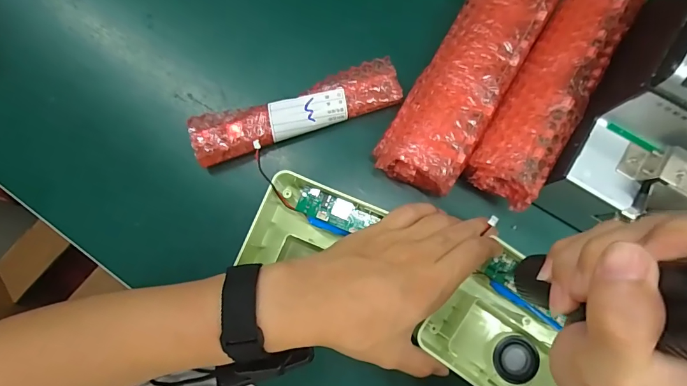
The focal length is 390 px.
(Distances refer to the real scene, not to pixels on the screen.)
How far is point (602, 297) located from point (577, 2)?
0.28 m

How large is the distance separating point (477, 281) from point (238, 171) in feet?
0.80

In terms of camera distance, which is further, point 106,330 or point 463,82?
point 463,82

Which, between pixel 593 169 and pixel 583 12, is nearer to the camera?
pixel 593 169

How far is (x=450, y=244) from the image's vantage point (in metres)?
0.28

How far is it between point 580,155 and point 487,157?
0.06 m

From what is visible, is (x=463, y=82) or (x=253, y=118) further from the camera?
(x=253, y=118)

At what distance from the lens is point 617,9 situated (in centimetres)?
30.4

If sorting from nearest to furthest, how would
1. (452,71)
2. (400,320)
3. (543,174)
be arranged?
1. (400,320)
2. (543,174)
3. (452,71)

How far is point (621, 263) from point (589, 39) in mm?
237

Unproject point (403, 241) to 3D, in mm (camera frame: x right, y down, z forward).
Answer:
(44, 35, 285)

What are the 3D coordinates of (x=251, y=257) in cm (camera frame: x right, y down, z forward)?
(-8.2, 5.7, 34.4)

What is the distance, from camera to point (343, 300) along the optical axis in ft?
0.82

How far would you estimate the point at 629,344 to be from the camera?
13.2 cm

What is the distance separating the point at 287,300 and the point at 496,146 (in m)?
0.19

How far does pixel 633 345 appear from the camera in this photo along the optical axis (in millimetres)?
131

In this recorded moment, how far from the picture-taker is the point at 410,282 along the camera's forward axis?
26.0 centimetres

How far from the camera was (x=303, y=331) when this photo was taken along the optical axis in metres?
0.25

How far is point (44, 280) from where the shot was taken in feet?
2.53

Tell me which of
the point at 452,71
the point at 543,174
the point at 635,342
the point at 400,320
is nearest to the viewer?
the point at 635,342

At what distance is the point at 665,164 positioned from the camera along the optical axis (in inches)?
10.23

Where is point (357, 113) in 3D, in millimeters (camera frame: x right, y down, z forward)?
(13, -73, 357)

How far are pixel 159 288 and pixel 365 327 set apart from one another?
0.17m
